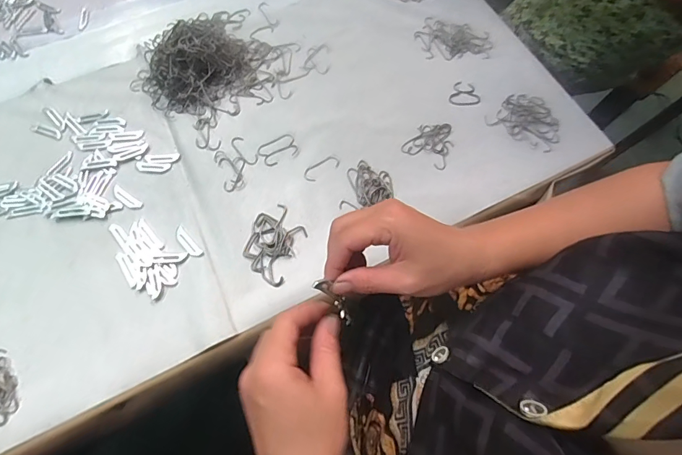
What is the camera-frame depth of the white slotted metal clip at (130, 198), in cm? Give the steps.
Opposite edges: (113, 187), (141, 207)
True span across the line of sight ≈ 3.8 cm
Span in the image = √((141 - 113)² + (207 - 187)²) = 34 px
Focal length ≈ 410 px
Depth = focal length · true span / span in the image = 410 · 3.8 / 34 = 45.8 cm
